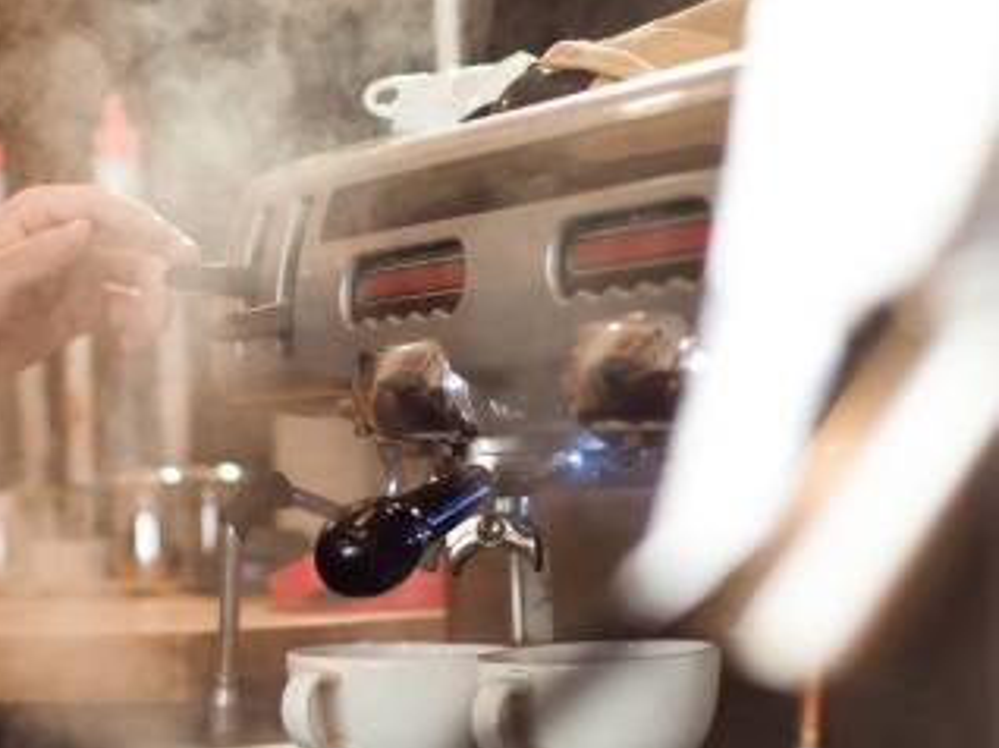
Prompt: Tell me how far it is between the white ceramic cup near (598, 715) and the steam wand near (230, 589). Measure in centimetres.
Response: 32.9 centimetres

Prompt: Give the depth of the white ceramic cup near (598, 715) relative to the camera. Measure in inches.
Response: 61.5 inches

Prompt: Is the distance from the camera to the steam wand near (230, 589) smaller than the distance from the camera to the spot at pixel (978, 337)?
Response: nope

